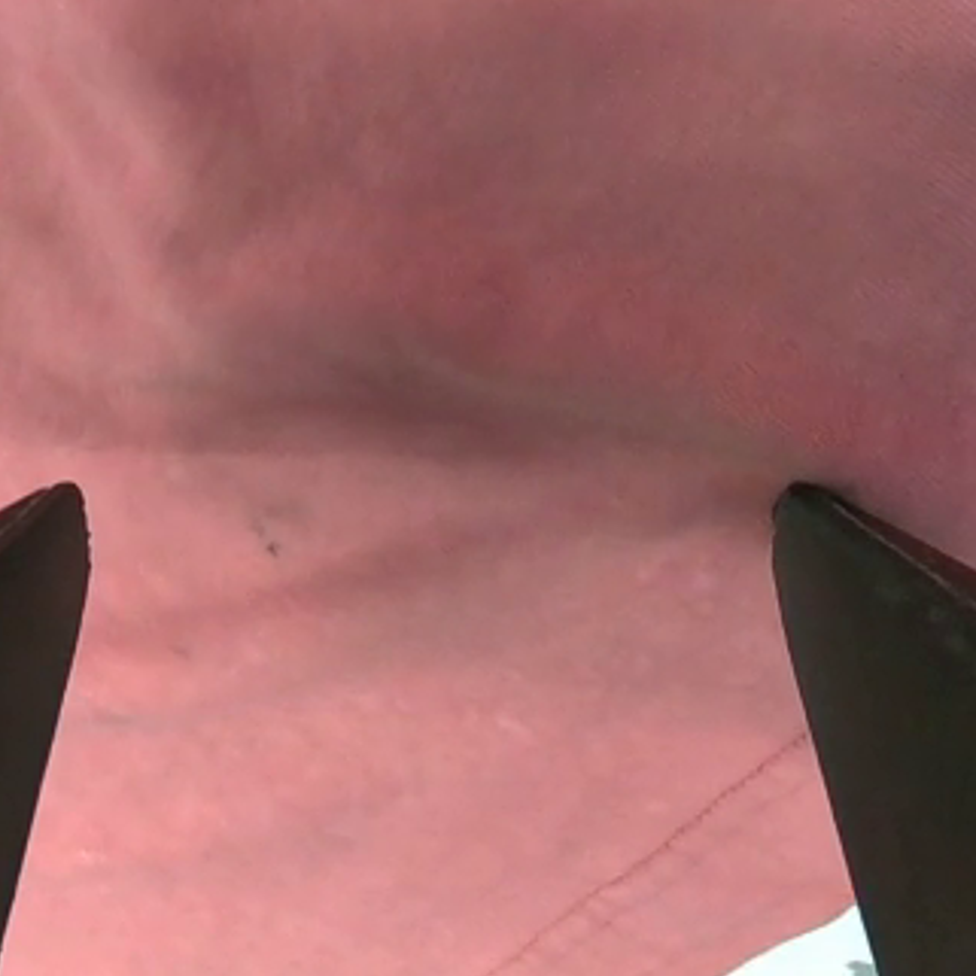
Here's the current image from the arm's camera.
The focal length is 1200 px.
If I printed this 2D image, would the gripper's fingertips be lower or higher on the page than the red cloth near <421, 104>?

In the 2D image, the gripper's fingertips appear lower than the red cloth near <421, 104>.

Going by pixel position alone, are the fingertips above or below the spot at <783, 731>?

The fingertips appear above the spot at <783, 731> in the image.

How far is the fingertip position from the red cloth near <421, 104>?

Right now, the red cloth near <421, 104> is 5.1 cm from the gripper tips.

